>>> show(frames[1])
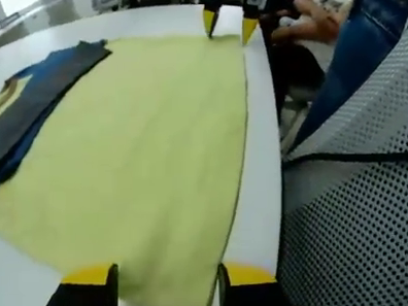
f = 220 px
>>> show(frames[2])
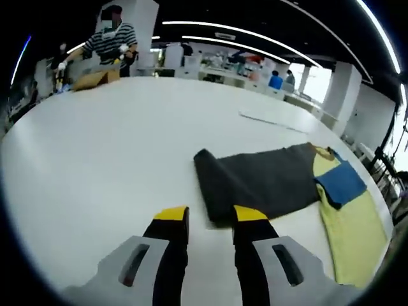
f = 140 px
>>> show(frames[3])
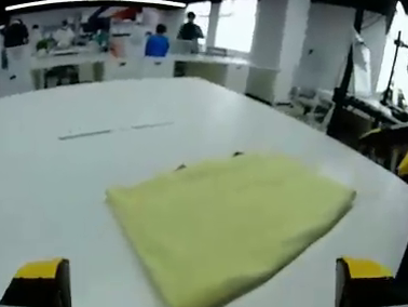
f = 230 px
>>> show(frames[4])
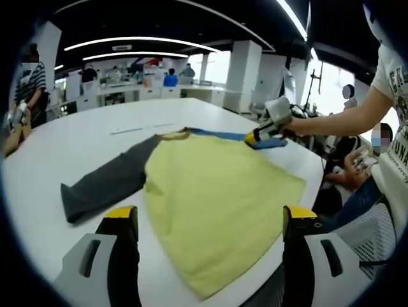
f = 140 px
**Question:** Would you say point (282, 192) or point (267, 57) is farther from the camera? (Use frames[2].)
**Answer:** point (267, 57)

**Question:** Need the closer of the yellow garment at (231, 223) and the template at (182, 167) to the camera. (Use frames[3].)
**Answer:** yellow garment

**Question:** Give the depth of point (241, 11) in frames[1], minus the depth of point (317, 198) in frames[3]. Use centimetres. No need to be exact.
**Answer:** 11

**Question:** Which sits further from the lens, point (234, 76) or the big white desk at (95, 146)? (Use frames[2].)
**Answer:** point (234, 76)

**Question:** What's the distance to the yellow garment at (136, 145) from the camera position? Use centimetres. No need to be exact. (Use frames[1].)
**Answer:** 18

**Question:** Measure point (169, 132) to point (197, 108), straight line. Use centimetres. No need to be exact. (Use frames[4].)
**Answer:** 46

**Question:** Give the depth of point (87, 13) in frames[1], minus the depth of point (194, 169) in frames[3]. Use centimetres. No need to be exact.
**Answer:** 246

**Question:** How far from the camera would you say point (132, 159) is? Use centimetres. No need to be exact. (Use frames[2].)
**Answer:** 20

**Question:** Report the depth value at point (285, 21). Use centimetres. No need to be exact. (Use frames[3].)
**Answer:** 339

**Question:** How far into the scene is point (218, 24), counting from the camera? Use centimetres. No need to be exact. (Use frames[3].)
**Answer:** 542

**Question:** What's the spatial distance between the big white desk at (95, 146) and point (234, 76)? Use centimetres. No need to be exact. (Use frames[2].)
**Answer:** 252

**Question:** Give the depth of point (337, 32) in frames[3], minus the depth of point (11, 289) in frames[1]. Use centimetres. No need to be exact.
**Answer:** 341

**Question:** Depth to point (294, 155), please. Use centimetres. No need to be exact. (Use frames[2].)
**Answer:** 27

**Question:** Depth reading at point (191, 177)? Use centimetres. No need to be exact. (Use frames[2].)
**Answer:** 19

